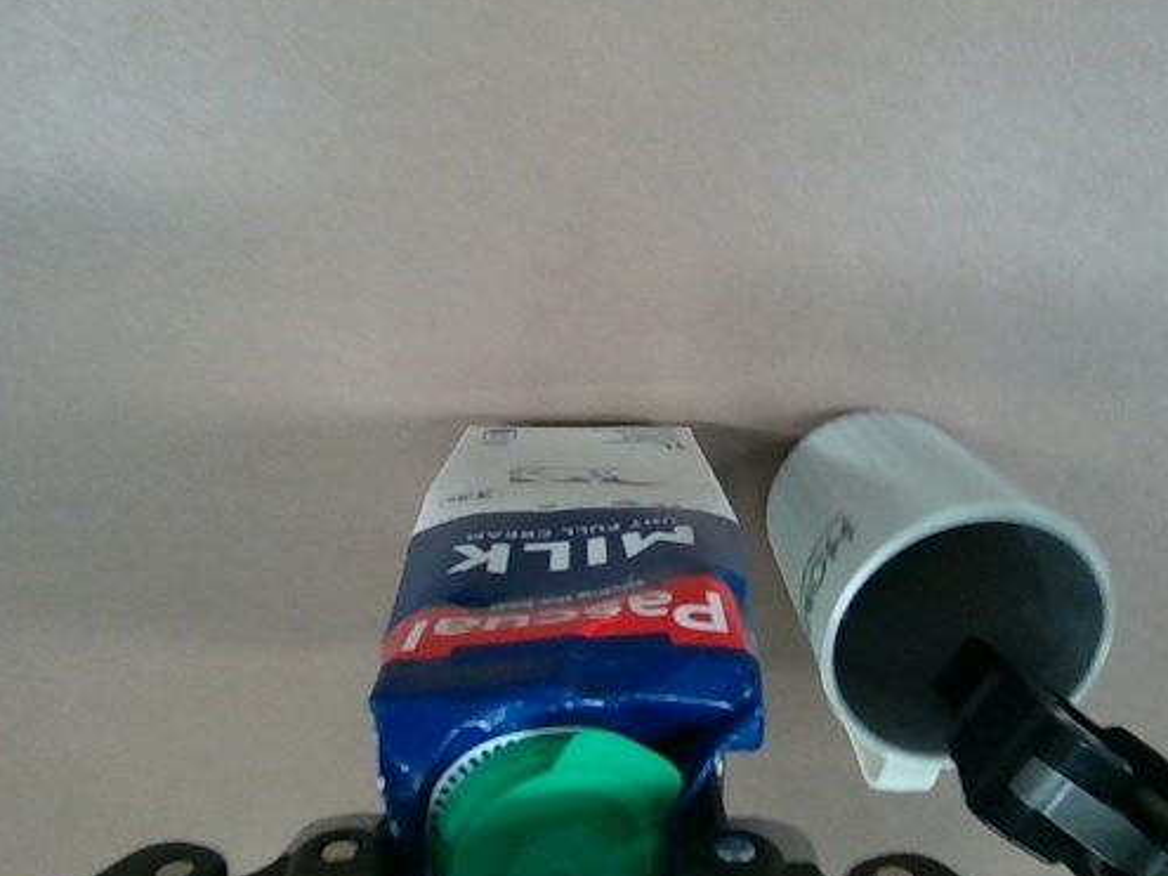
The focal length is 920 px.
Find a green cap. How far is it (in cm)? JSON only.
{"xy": [550, 829], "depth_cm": 11.6}
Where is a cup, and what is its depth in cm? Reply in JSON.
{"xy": [886, 534], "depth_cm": 23.1}
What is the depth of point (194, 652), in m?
0.333
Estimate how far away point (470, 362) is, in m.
0.310
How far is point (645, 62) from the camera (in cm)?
28.8
